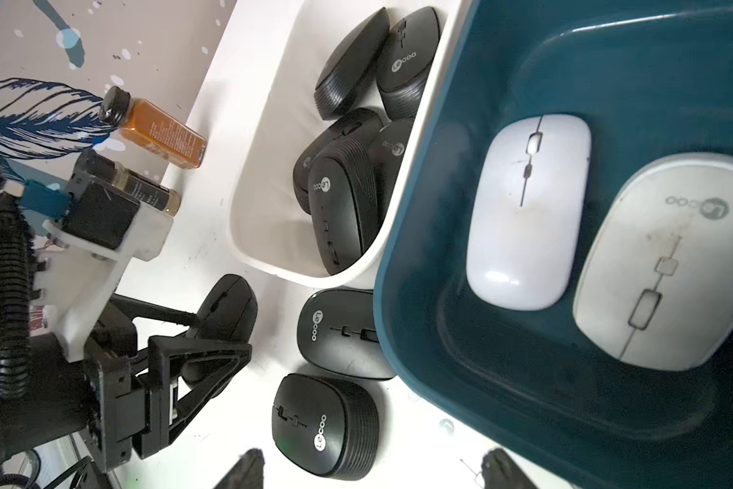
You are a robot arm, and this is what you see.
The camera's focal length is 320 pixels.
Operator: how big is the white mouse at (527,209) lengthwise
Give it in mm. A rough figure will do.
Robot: 109 millimeters
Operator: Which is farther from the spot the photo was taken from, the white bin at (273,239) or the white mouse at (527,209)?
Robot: The white bin
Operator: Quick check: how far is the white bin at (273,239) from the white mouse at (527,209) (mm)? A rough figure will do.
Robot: 205 millimeters
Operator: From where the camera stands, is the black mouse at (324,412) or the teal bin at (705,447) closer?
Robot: The teal bin
